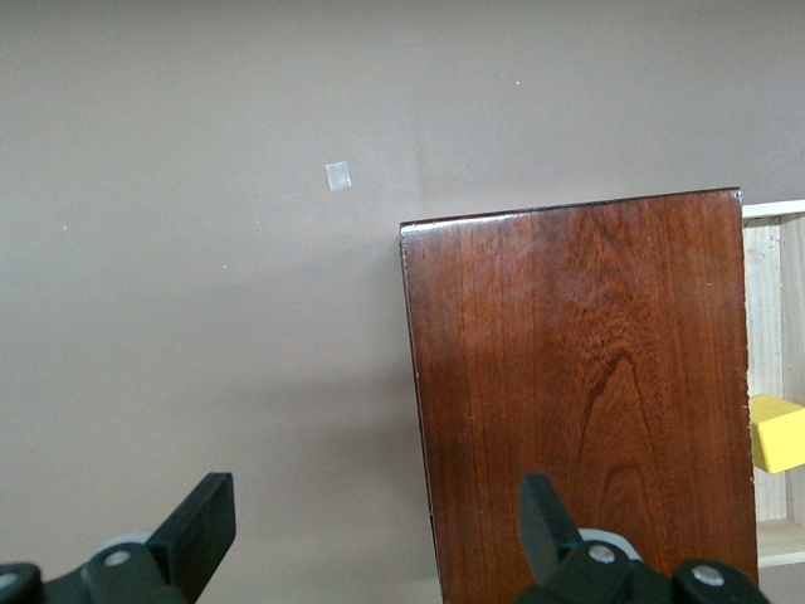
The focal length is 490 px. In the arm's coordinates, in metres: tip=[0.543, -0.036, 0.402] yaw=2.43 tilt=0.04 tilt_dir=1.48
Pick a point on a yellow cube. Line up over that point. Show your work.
Yellow cube: at (777, 420)
Going straight down, the gripper lands at: (390, 320)
Error right in the picture ≈ 0.343 m
Error up in the picture ≈ -0.076 m
Picture right, in the arm's axes = (cos(yaw), sin(yaw)) = (cos(2.43), sin(2.43)) = (-0.757, 0.653)
Picture up, in the arm's axes = (-sin(yaw), cos(yaw)) = (-0.653, -0.757)
Move = error right × picture right + error up × picture up = 0.343 × (-0.757, 0.653) + (-0.076) × (-0.653, -0.757) = (-0.210, 0.282) m
New position = tip + move = (0.543, -0.036) + (-0.210, 0.282) = (0.333, 0.246) m
Distance to move = √((-0.210)² + 0.282²) = 0.352 m
Already lined up (within 0.02 m)? 0.352 ≥ 0.02, so no
